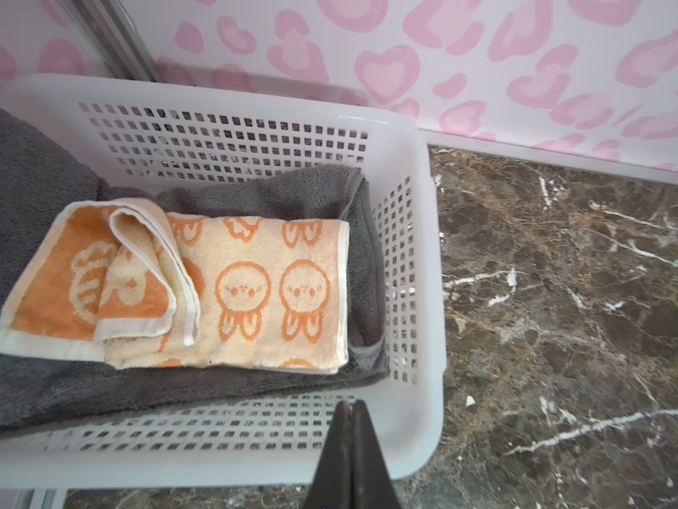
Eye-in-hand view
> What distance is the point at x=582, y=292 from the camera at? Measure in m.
0.338 m
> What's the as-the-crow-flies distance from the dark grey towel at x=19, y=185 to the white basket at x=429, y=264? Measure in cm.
29.7 cm
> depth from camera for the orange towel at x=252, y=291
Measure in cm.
26.1 cm
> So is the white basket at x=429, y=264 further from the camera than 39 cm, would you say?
no
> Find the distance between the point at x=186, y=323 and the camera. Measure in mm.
227 mm
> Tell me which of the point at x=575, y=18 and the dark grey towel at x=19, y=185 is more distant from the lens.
the point at x=575, y=18
